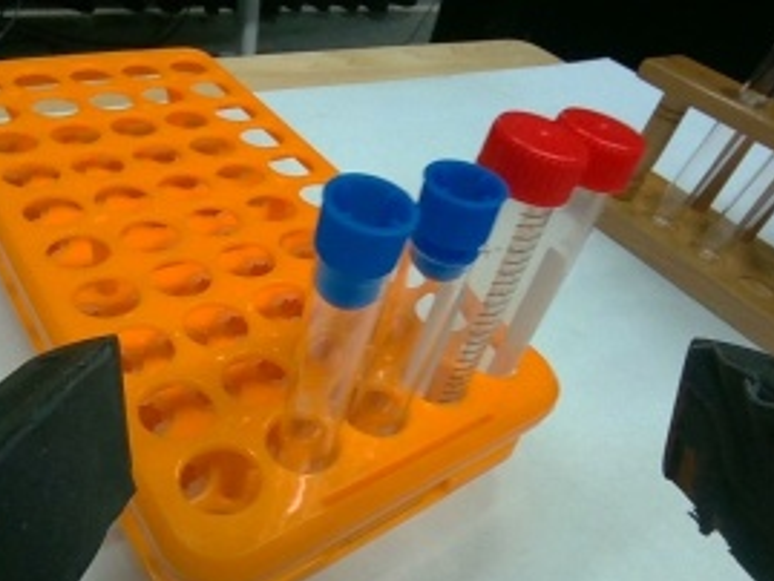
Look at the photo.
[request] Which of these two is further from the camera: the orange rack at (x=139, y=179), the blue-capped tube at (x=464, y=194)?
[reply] The orange rack
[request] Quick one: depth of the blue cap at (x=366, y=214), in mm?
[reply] 106 mm
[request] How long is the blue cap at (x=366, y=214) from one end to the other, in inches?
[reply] 0.9 in
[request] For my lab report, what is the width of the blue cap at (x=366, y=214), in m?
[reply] 0.014 m
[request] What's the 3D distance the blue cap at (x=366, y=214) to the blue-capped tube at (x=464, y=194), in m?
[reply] 0.025 m
